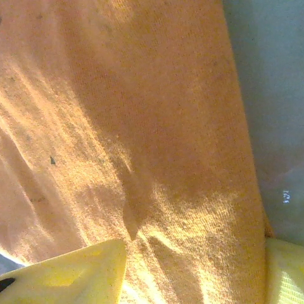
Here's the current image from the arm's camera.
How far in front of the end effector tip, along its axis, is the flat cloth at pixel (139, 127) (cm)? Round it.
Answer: 1 cm.
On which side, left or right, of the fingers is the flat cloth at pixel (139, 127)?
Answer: Left, I think.
